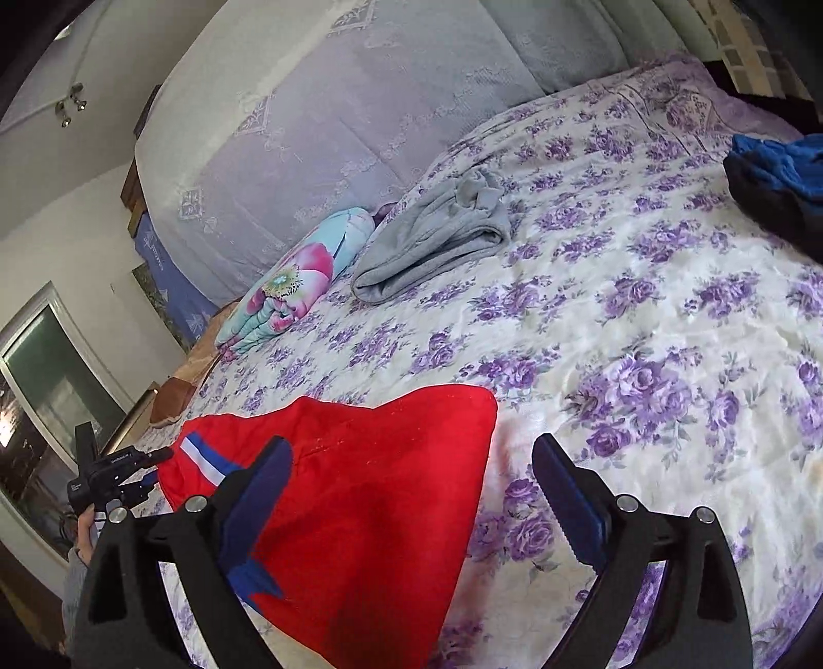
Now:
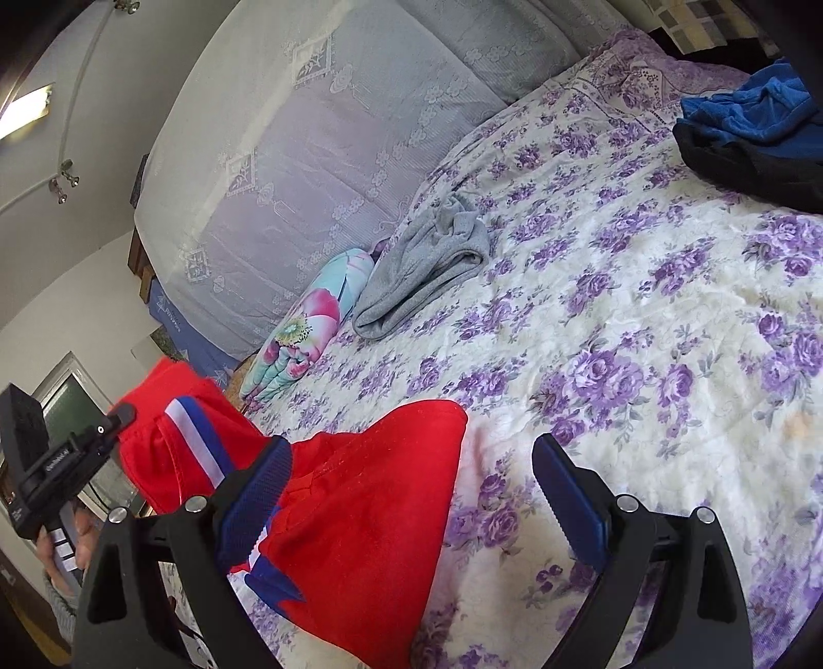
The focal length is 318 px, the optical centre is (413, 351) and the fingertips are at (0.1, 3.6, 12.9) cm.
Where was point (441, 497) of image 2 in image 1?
[467, 499]
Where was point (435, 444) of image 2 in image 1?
[463, 437]
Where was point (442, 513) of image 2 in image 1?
[468, 517]
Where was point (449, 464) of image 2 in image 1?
[478, 461]
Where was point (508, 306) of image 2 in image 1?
[535, 293]
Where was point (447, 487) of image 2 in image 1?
[475, 488]
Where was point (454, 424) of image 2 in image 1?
[486, 416]
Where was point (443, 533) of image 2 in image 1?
[468, 541]
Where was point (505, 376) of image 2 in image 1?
[535, 368]
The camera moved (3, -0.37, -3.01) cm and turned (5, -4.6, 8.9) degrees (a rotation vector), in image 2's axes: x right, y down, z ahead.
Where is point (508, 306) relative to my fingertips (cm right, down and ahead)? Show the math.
In image 1: (535, 293)
Lens distortion: too large to triangulate
Depth ≈ 27.7 cm
Right of the camera ≈ 8.6 cm
Down from the camera ≈ -4.1 cm
Offset = (right, down, depth) - fingertips = (8.6, -4.1, 27.7) - (0.1, 3.6, 12.9) = (8.5, -7.7, 14.8) cm
Between the fingers? no
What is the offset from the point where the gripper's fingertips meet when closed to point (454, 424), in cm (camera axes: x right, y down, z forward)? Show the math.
In image 1: (486, 416)
Lens distortion: small
Corrected for the turn = (486, 416) rotated by (-5, 4.6, -8.9) degrees = (527, 433)
Parallax in x = 527 - 454 = 73 px
Pixels from centre = 527 - 413 = 114 px
Depth = (focal length · move right - pixels from centre · move ahead) / parallax = (318 · 3 - 114 · (-3.01)) / 73 = (954 - (-343.14)) / 73 = 1297.14 / 73 = 17.8 cm
Right of the camera ≈ 2.4 cm
Down from the camera ≈ 4.2 cm
Offset = (right, down, depth) - fingertips = (2.4, 4.2, 17.8) - (0.1, 3.6, 12.9) = (2.3, 0.6, 4.9) cm
Between the fingers? no
